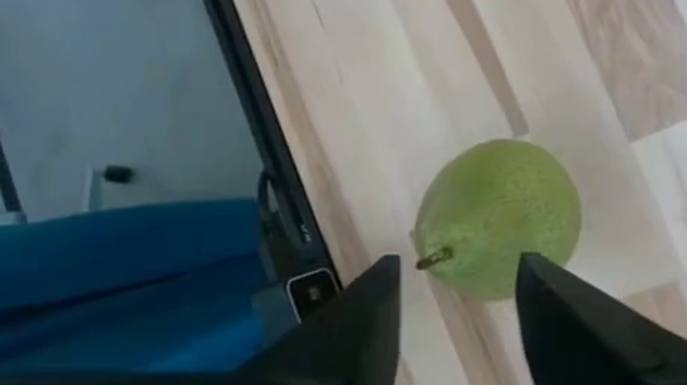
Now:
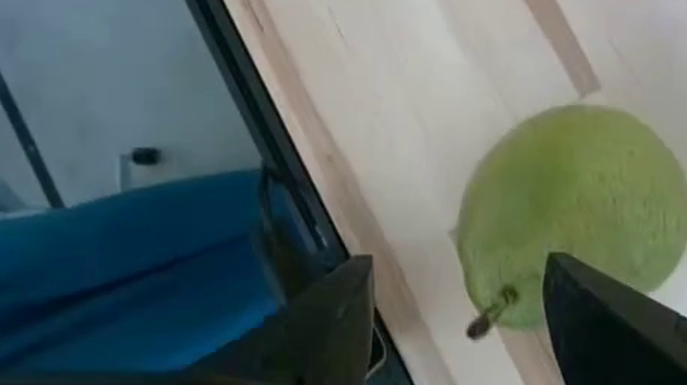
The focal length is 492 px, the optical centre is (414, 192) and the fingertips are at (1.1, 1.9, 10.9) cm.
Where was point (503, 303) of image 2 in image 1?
[440, 255]
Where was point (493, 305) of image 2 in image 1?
[430, 256]
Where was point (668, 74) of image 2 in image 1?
[575, 125]
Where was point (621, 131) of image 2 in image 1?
[539, 159]
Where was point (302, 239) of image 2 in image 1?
[293, 236]
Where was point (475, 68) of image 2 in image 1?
[439, 108]
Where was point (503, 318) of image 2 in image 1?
[436, 267]
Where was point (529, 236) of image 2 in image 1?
[464, 216]
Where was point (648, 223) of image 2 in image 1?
[546, 220]
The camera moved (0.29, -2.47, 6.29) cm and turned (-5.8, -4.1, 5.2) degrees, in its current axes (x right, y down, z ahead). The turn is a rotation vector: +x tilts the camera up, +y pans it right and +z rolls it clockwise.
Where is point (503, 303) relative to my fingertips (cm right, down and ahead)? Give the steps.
Same point in image 1: (440, 255)
Lens distortion: small
Without the rotation = (440, 255) rotated by (5.8, 4.1, -5.2) degrees = (479, 201)
Parallax in y = 201 - 303 = -102 px
Pixels from centre = 201 - 192 = 9 px
Depth = (focal length × move down - pixels from centre × move ahead) / parallax = (492 × (-2.47) - 9 × 6.29) / (-102) = (-1215.24 - 56.61) / (-102) = -1271.85 / (-102) = 12.5 cm
Right of the camera = (x - centre x) × depth / focal length = (503 - 414) × 12.5 / 492 = 2.3 cm
Down from the camera = (y - centre y) × depth / focal length = (303 - 192) × 12.5 / 492 = 2.8 cm
Offset = (right, down, depth) - fingertips = (2.3, 2.8, 12.5) - (1.1, 1.9, 10.9) = (1.2, 0.9, 1.6) cm
Between the fingers? maybe
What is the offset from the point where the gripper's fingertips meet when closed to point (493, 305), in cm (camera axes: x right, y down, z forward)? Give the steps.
Same point in image 1: (430, 256)
Lens distortion: small
Without the rotation = (430, 256) rotated by (5.8, 4.1, -5.2) degrees = (469, 203)
Parallax in y = 203 - 305 = -102 px
Pixels from centre = 203 - 192 = 11 px
Depth = (focal length × move down - pixels from centre × move ahead) / parallax = (492 × (-2.47) - 11 × 6.29) / (-102) = (-1215.24 - 69.19) / (-102) = -1284.43 / (-102) = 12.6 cm
Right of the camera = (x - centre x) × depth / focal length = (493 - 414) × 12.6 / 492 = 2.0 cm
Down from the camera = (y - centre y) × depth / focal length = (305 - 192) × 12.6 / 492 = 2.9 cm
Offset = (right, down, depth) - fingertips = (2.0, 2.9, 12.6) - (1.1, 1.9, 10.9) = (0.9, 1.0, 1.7) cm
Between the fingers? maybe
